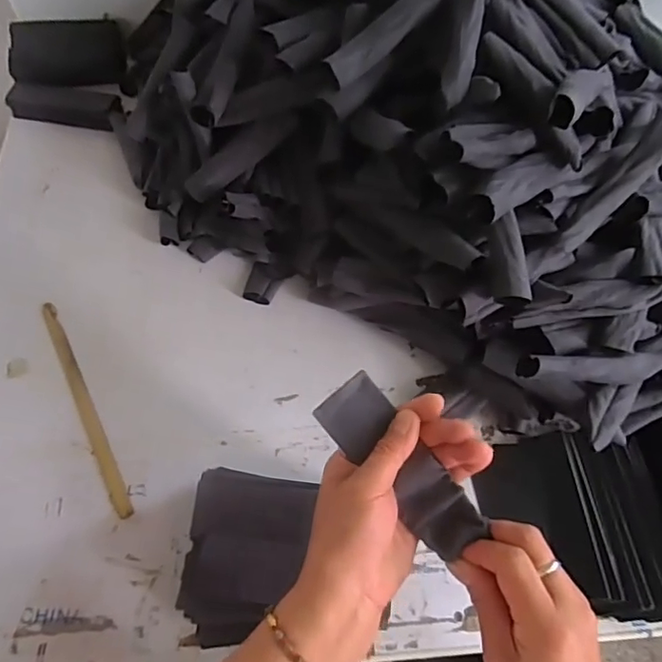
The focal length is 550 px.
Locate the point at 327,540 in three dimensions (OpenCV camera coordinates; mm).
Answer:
(-2, 128, 336)

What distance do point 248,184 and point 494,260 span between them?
11.30 inches

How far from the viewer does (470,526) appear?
0.348 meters

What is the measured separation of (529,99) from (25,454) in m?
0.588

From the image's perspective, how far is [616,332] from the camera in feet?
1.697

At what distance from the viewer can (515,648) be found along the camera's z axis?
312mm

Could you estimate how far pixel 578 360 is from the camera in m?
0.501

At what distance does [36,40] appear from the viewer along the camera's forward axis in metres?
0.815

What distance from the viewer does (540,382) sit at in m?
0.529

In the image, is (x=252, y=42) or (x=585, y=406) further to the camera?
(x=252, y=42)

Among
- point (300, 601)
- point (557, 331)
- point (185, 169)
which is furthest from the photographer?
point (185, 169)

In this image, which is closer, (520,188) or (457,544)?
(457,544)

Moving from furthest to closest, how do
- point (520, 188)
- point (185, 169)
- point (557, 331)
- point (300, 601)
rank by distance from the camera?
point (185, 169) → point (557, 331) → point (520, 188) → point (300, 601)

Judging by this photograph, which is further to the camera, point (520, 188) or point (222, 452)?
point (222, 452)

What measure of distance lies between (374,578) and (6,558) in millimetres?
369

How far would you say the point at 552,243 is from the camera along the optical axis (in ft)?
1.625

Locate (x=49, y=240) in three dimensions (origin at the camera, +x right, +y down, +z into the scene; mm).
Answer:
(-344, -111, 673)

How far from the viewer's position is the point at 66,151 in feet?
2.413

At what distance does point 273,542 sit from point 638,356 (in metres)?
0.373

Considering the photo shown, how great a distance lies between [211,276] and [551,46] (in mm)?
431

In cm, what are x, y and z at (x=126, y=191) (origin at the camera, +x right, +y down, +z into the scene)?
(-26.6, -18.1, 71.4)

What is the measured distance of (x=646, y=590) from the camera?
0.474 metres

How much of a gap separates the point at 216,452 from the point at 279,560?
0.165 m
